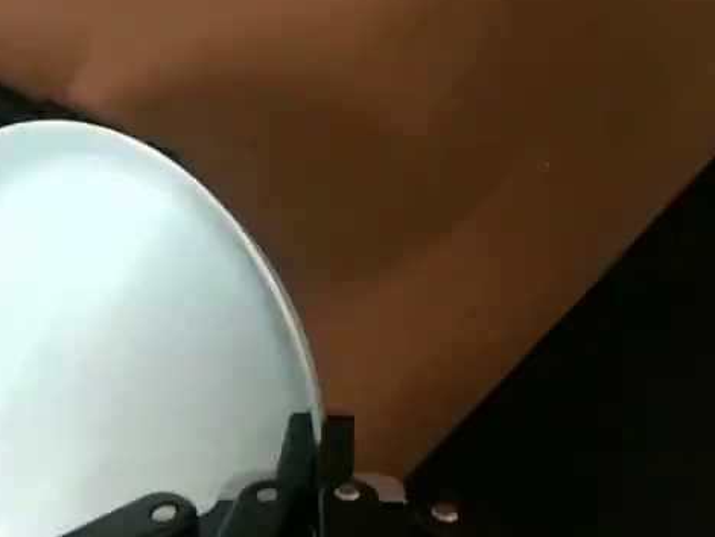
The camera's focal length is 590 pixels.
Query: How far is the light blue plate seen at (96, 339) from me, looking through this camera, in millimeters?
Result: 184
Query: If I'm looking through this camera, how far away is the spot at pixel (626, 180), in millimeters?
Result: 447
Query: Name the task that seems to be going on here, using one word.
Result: Grasping
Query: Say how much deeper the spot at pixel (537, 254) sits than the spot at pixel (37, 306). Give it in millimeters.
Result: 276
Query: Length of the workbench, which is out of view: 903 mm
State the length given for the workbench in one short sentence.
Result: The workbench is 903 mm long.
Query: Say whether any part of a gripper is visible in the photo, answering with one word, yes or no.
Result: Yes
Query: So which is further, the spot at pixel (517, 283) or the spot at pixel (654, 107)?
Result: spot at pixel (517, 283)
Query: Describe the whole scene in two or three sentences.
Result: A pale, round, plate-like object fills the left side of the view, with its curved rim at the black gripper fingers near the bottom. Behind it is a plain brown surface with soft shadows on it. The lower right of the view is almost completely black.
